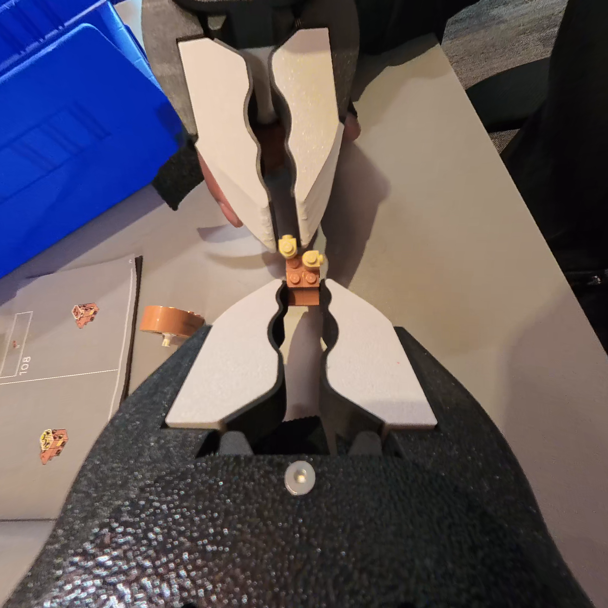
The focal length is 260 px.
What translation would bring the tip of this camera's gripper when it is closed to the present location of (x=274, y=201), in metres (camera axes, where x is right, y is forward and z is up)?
(-0.024, 0.069, 0.074)

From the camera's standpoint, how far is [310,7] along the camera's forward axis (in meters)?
0.111

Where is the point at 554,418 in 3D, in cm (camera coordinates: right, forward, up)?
(13.1, 13.3, -6.0)

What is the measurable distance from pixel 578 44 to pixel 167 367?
29.9cm

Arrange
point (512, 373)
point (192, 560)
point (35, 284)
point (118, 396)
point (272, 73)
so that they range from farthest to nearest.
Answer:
1. point (35, 284)
2. point (118, 396)
3. point (512, 373)
4. point (272, 73)
5. point (192, 560)

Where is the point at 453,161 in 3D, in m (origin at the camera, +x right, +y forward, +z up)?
(0.111, 0.189, 0.106)

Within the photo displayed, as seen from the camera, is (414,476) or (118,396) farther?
(118,396)

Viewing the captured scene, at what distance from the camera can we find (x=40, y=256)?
0.245m

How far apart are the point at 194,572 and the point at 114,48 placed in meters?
0.250

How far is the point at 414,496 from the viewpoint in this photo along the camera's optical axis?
0.153ft

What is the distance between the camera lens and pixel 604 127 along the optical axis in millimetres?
152

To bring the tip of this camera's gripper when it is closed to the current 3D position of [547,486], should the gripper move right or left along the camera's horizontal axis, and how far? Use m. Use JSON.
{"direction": "right", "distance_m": 0.121}

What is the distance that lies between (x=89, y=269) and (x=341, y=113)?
0.787ft

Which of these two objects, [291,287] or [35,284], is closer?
[291,287]

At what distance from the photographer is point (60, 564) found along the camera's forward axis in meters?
0.042

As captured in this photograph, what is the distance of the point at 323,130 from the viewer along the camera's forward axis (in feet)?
0.368

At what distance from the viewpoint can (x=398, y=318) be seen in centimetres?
16.4

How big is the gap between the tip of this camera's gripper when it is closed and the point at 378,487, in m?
0.106

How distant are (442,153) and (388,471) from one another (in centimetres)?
22.3

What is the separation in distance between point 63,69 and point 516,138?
38.4cm

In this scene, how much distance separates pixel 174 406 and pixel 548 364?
7.26 inches

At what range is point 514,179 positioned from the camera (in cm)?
24.0

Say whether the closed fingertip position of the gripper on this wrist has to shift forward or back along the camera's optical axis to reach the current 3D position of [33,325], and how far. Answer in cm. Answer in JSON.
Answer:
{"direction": "forward", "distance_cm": 7.5}

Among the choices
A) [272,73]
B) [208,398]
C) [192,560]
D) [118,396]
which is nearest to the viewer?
[192,560]

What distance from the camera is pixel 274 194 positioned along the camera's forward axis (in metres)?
0.214

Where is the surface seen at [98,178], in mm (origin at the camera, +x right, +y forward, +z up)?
(-174, 216, 106)
